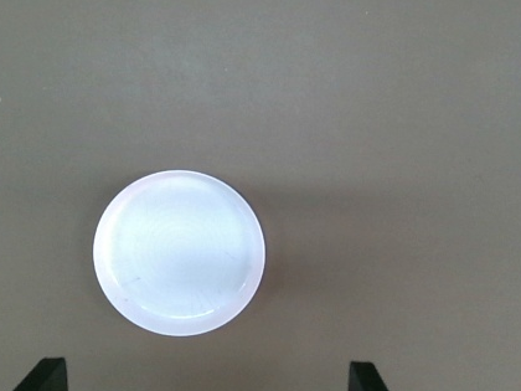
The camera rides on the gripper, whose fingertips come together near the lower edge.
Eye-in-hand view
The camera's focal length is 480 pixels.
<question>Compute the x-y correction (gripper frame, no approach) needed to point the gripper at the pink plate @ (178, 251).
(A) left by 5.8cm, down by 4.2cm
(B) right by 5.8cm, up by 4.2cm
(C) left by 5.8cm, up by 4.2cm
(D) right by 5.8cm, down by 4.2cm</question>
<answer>(A) left by 5.8cm, down by 4.2cm</answer>
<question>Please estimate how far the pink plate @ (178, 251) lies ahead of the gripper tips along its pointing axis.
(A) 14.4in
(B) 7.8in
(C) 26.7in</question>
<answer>(A) 14.4in</answer>
